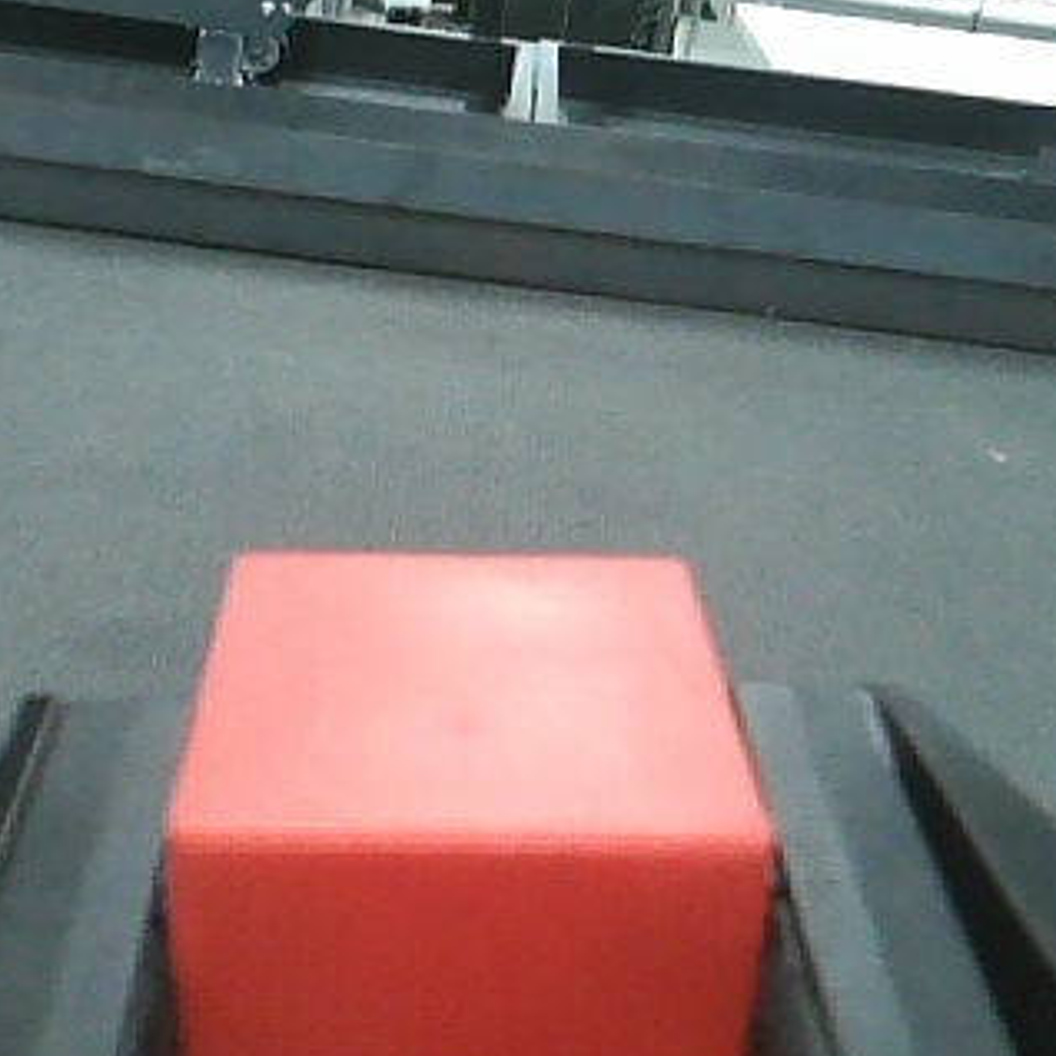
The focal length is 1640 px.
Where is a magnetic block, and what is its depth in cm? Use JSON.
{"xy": [476, 838], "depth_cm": 8.8}
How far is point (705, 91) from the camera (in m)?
1.803
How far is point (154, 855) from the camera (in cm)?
8.9
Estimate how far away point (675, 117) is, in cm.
177.7
